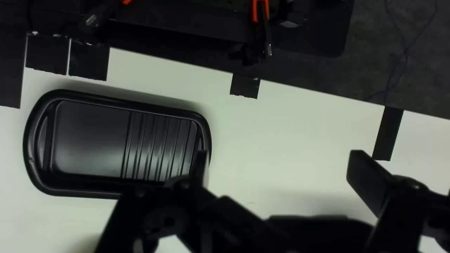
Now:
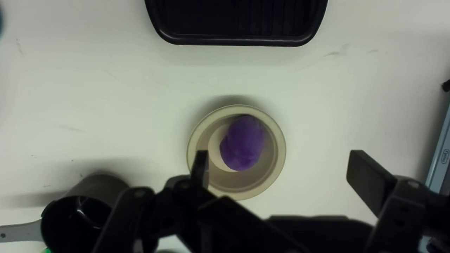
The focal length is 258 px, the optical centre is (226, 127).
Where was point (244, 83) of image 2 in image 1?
hidden
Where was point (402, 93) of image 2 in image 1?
hidden
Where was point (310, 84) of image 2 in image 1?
hidden
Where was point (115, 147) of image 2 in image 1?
out of view
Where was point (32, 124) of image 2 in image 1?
out of view
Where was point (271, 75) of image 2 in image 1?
hidden
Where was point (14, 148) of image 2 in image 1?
out of view
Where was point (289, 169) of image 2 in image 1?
out of view
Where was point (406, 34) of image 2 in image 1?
[278, 191]
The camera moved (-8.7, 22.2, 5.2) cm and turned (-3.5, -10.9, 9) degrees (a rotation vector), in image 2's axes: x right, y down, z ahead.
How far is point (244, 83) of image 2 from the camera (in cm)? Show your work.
In image 1: hidden, so can't triangulate
Depth ≈ 41.3 cm
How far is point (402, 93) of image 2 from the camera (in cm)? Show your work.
In image 1: hidden, so can't triangulate
Depth ≈ 44.6 cm
